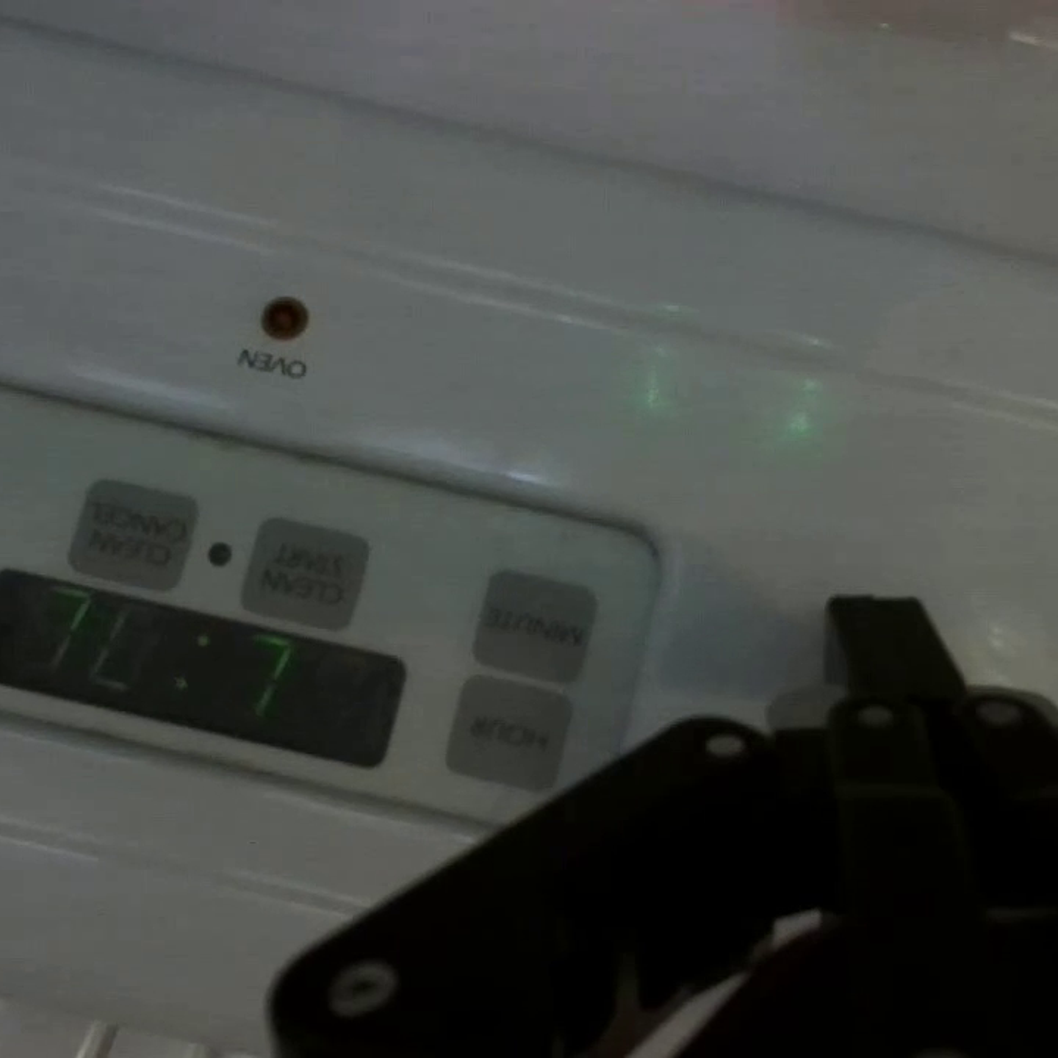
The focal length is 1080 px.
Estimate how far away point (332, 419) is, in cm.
18.3
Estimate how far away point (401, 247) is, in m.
0.188
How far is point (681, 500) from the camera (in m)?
0.183
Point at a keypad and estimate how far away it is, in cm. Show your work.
Pixel: (222, 506)
Endpoints: (165, 749), (236, 437)
Span in pixels = √((236 - 165)² + (749 - 437)²) = 320 px
Real span ≈ 5.3 cm
Depth = focal length · real span / span in pixels = 1080 · 5.3 / 320 = 17.9 cm
